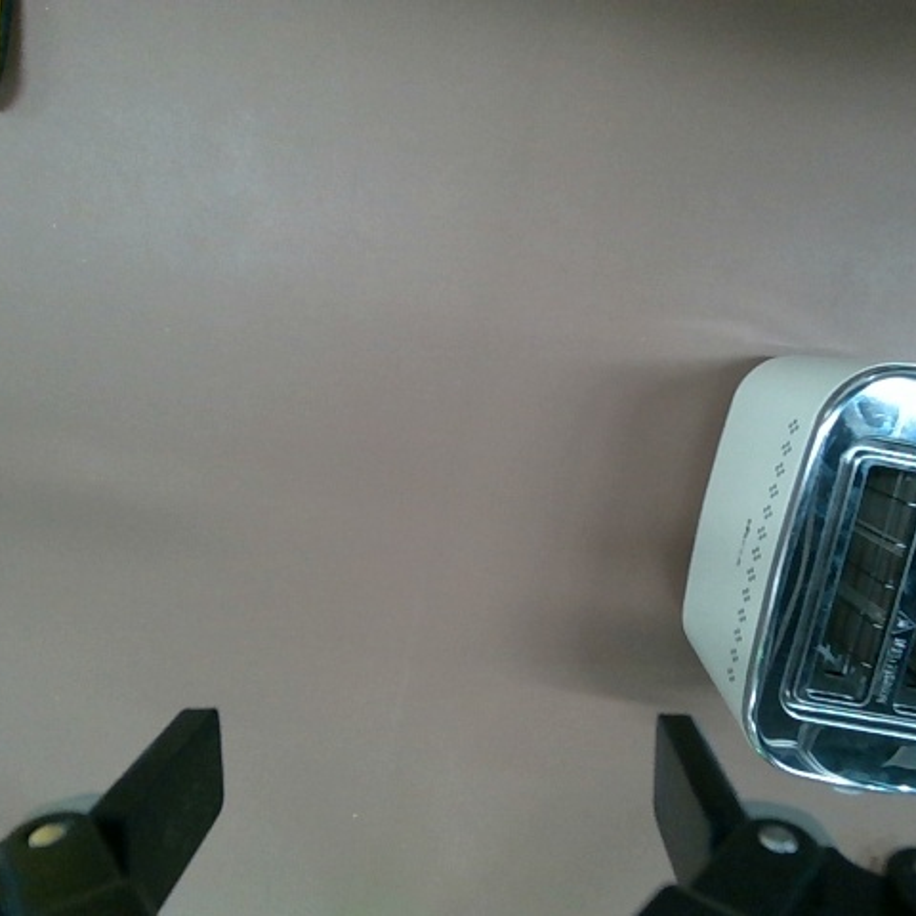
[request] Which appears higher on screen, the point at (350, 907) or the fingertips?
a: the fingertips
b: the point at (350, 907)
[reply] a: the fingertips
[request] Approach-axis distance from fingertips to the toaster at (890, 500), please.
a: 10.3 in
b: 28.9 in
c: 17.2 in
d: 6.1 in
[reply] a: 10.3 in
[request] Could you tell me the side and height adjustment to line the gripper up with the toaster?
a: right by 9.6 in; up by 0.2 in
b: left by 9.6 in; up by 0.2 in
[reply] a: right by 9.6 in; up by 0.2 in
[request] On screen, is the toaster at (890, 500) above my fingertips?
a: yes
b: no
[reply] a: yes
